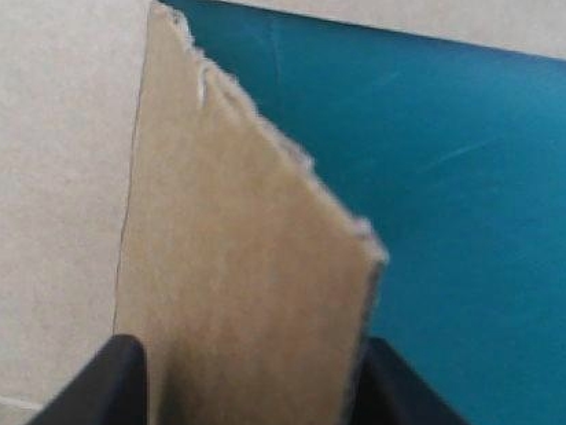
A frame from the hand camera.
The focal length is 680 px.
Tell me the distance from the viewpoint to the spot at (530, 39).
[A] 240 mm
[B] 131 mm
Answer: [B]
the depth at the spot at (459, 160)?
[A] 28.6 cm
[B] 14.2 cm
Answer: [B]
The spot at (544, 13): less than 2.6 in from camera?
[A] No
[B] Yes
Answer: [A]
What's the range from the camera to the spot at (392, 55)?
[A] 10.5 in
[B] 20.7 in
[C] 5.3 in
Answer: [C]
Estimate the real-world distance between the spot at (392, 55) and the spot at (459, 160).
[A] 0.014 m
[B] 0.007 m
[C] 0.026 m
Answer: [C]
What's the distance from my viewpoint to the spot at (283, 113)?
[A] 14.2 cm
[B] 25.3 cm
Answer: [A]
